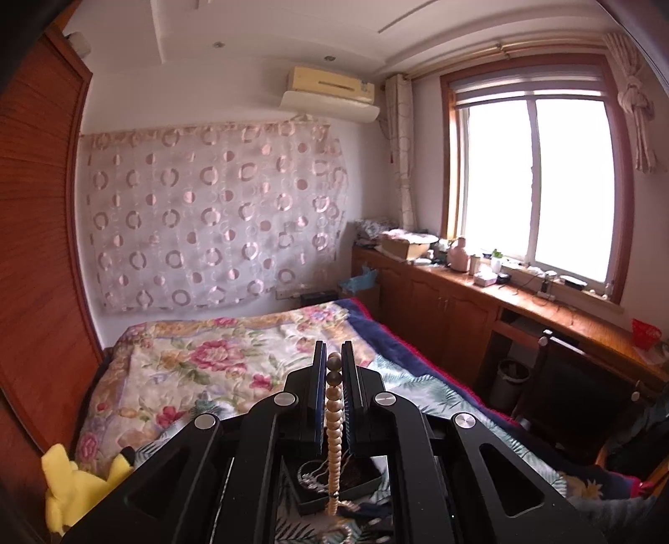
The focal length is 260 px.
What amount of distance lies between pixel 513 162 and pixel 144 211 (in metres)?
2.759

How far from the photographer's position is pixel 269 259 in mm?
2116

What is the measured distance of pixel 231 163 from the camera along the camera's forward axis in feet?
5.675

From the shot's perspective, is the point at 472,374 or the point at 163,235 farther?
the point at 163,235

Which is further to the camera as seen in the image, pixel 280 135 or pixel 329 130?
pixel 329 130

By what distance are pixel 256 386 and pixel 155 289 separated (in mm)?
1449

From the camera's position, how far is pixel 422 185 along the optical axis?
6.768ft

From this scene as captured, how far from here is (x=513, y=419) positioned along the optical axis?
742mm

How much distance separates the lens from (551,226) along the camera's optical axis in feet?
3.958

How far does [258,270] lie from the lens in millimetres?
2098

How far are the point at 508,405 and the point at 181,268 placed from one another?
2571mm

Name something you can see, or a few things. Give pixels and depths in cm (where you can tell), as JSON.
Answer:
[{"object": "wooden counter", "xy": [523, 293], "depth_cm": 124.3}, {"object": "pearl necklace", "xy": [335, 423]}, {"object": "floral blanket", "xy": [218, 356], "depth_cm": 107.5}]

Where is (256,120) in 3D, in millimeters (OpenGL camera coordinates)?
(-628, 1326, -1707)

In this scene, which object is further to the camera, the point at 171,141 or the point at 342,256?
the point at 342,256

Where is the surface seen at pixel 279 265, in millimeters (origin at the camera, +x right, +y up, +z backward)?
(-465, 162, -2171)

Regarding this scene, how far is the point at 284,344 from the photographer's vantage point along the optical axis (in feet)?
4.014

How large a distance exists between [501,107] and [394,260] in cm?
154.0

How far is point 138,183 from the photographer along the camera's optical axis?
1420 millimetres
